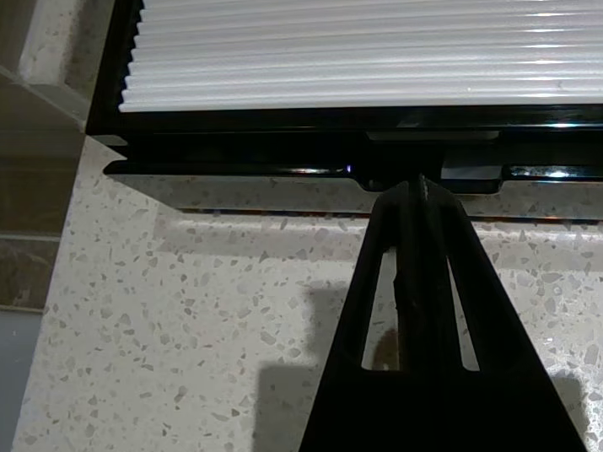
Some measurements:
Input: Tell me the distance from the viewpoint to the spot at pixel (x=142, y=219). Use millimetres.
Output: 246 mm.
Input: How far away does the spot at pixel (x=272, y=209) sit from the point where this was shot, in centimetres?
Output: 22.8 cm.
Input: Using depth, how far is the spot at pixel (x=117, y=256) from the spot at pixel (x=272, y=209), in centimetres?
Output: 7.2 cm.
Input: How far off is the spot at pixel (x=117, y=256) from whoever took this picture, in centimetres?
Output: 24.5 cm.
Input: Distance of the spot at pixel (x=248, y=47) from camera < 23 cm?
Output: Yes.
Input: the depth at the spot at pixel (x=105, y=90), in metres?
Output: 0.180 m.
